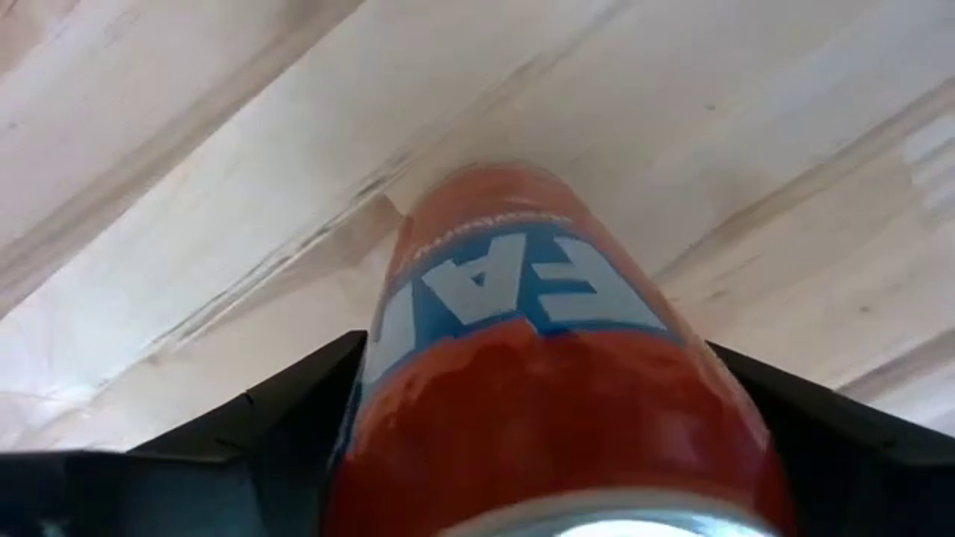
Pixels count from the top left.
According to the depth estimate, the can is 55 millimeters from the camera.
